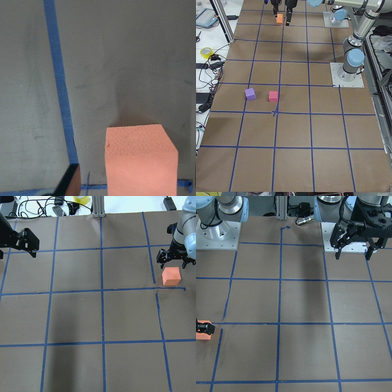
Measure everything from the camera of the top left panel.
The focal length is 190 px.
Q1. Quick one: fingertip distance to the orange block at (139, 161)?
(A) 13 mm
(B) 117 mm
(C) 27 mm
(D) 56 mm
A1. (A) 13 mm

